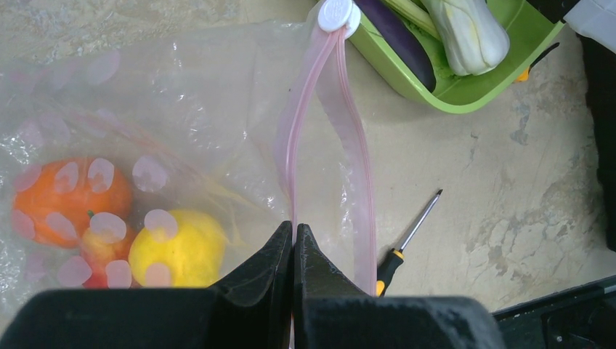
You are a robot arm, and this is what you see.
The distance from the camera to the spot at (x=366, y=48) is thirty-three centimetres.
Measured from the camera, the spot at (x=367, y=36) is thirty centimetres away.
Measured in 3D, the distance from the spot at (x=57, y=217) to the spot at (x=103, y=110) is eleven centimetres.
The distance from the camera to the spot at (x=6, y=253) comes out to twenty-nine centimetres.
